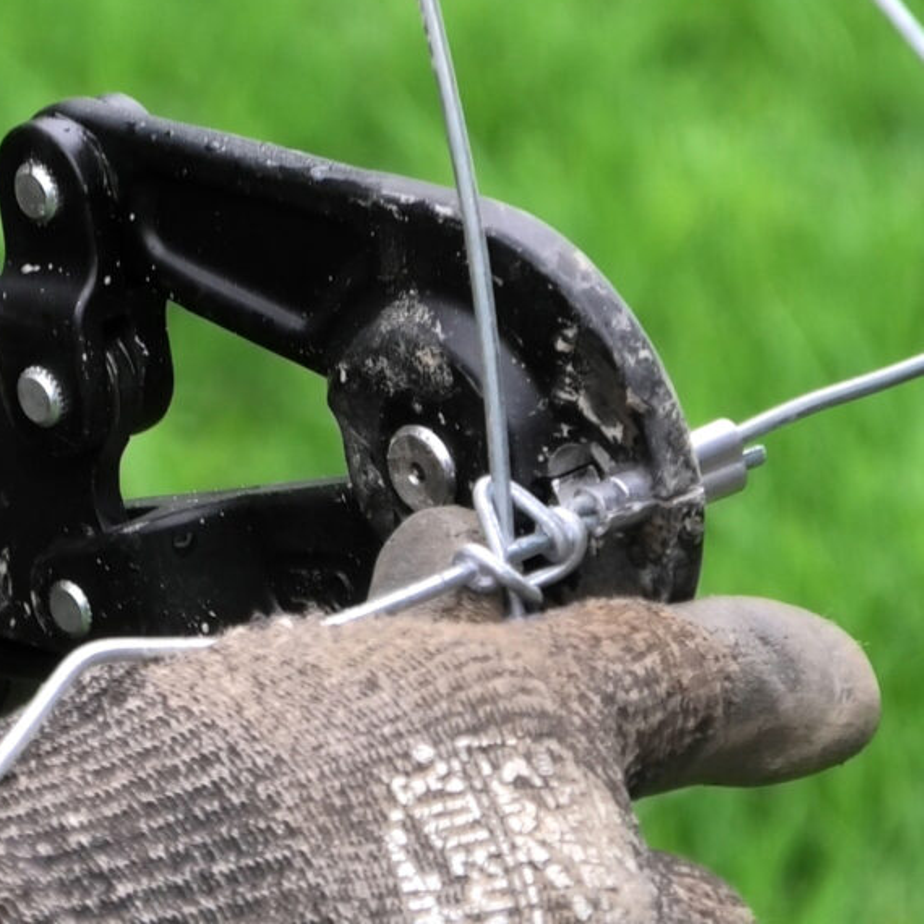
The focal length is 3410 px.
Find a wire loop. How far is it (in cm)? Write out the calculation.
Position in the image: (495, 548)
Opposite edges: (457, 551), (589, 537)
Apparent size = √((589 - 457)² + (551 - 537)²) = 133 px
Physical size ≈ 1.7 cm
Distance from the camera = focal length · physical size / apparent size = 3410 · 1.7 / 133 = 43.6 cm
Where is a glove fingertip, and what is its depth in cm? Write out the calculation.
Position in the image: (785, 694)
Opposite edges: (762, 598), (803, 775)
Apparent size = √((803 - 762)² + (775 - 598)²) = 182 px
Physical size ≈ 2.4 cm
Distance from the camera = focal length · physical size / apparent size = 3410 · 2.4 / 182 = 45.0 cm
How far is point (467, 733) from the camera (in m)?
0.41
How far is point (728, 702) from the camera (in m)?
0.44
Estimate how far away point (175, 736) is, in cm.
41.3
